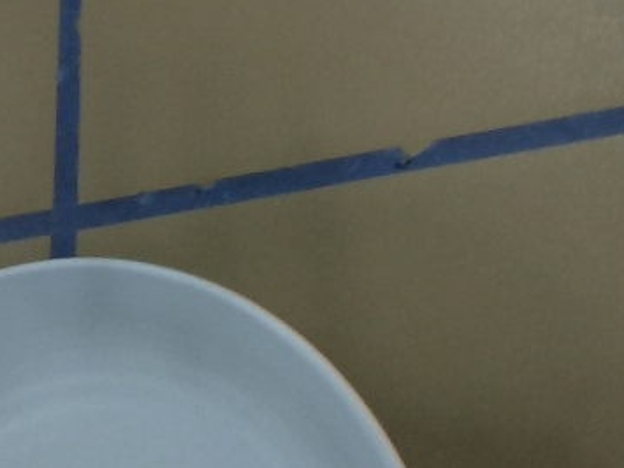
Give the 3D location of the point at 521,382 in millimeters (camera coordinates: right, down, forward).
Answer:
(64, 45, 250)

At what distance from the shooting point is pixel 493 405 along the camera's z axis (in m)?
0.250

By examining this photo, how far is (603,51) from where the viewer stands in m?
0.273

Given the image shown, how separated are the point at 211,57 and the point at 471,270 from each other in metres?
0.131

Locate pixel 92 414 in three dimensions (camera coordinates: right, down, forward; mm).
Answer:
(-68, 56, 266)

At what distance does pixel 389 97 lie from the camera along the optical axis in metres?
0.289

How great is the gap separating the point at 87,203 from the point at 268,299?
0.081m

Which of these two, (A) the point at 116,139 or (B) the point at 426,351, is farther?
(A) the point at 116,139

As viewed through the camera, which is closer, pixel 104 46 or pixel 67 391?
pixel 67 391

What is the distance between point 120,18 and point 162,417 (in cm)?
16.2

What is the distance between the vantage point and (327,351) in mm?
267

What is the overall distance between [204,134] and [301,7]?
0.203ft

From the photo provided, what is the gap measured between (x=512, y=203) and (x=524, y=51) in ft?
0.188

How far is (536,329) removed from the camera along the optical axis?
25.3 cm

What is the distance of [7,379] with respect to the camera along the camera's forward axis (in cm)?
26.7

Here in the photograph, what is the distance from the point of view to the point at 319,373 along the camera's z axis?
225mm

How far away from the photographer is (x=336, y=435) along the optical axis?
229mm

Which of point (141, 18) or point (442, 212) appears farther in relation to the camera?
point (141, 18)

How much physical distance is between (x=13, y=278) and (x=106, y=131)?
0.082 m

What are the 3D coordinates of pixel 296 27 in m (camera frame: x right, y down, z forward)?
(-0.006, -0.079, 0.307)

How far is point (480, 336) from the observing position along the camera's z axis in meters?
0.256
